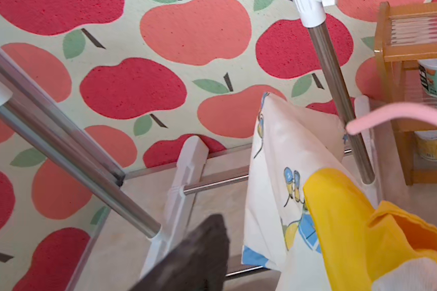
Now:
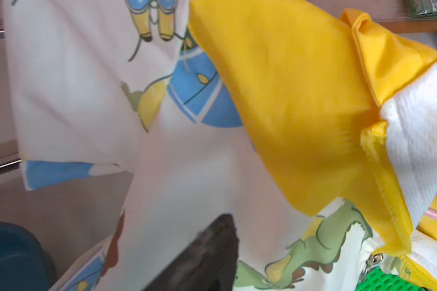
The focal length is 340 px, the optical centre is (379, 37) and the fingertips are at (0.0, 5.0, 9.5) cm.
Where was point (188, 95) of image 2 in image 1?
[308, 233]
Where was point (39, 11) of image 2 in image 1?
[262, 165]
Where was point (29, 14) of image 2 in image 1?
[258, 166]
